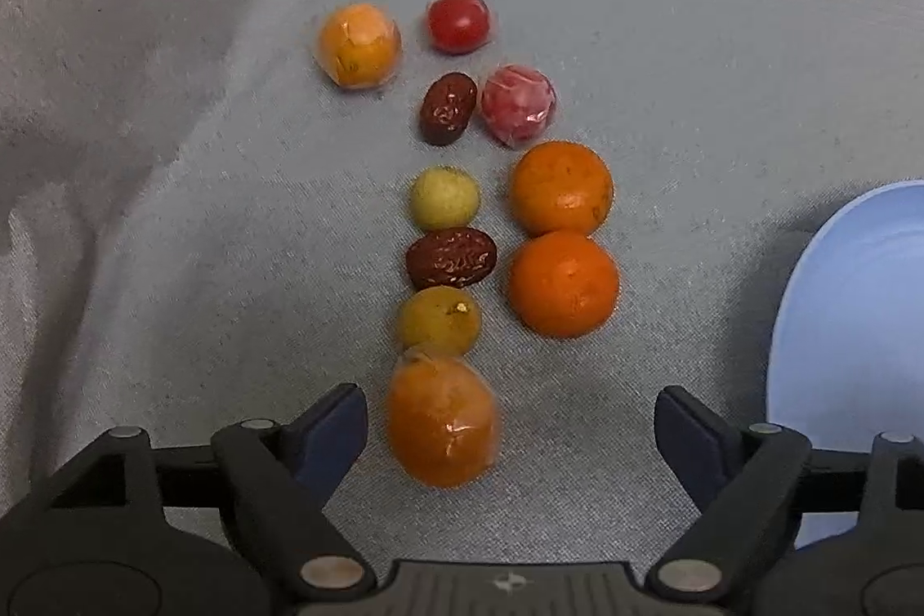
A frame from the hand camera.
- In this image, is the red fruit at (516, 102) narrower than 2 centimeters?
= no
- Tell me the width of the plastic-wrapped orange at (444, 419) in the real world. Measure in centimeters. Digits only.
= 3.3
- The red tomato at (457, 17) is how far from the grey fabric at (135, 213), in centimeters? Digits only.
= 17.1
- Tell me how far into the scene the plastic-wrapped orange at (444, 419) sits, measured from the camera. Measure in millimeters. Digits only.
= 169
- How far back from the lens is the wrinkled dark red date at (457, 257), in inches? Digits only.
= 8.3
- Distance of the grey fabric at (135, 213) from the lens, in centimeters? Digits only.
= 23.1
